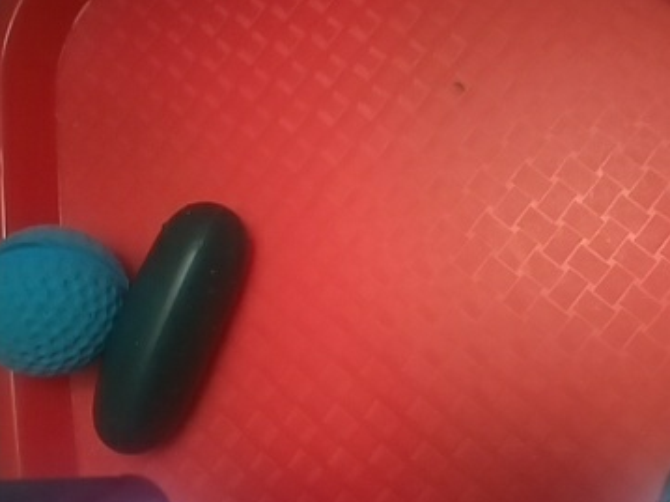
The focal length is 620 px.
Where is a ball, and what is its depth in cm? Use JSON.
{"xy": [47, 290], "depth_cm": 15.7}
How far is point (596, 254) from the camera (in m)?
0.161
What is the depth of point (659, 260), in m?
0.158
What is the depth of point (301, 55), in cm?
17.9
